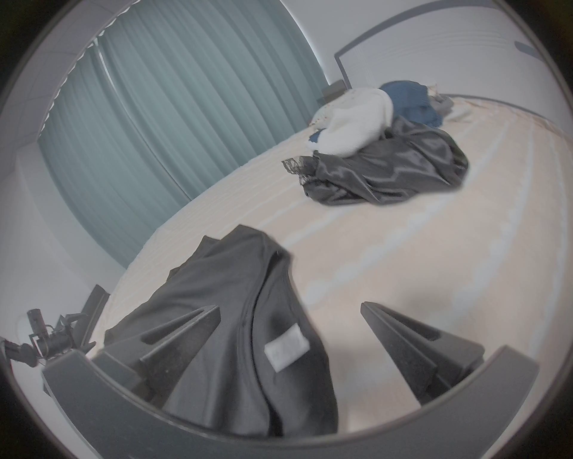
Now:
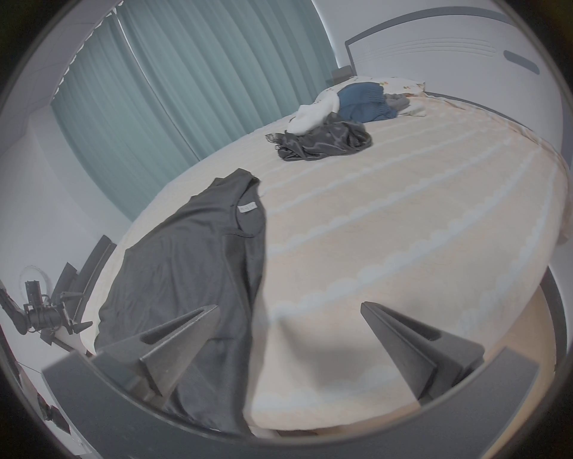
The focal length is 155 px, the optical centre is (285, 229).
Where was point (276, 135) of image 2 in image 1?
[301, 160]
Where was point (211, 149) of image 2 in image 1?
[203, 187]
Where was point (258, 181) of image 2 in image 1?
[286, 255]
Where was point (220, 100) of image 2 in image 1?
[207, 132]
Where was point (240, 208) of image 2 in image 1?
[269, 351]
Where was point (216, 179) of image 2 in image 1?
[206, 240]
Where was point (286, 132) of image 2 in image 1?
[317, 153]
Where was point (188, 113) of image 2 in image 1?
[175, 149]
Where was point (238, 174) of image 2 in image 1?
[242, 240]
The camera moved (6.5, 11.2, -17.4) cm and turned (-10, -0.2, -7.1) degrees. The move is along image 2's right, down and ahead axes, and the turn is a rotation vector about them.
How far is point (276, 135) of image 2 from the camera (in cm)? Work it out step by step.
In image 1: (301, 160)
Lens distortion: too large to triangulate
Depth ≈ 37.0 cm
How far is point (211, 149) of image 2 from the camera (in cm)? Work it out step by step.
In image 1: (203, 187)
Lens distortion: too large to triangulate
Depth ≈ 144.9 cm
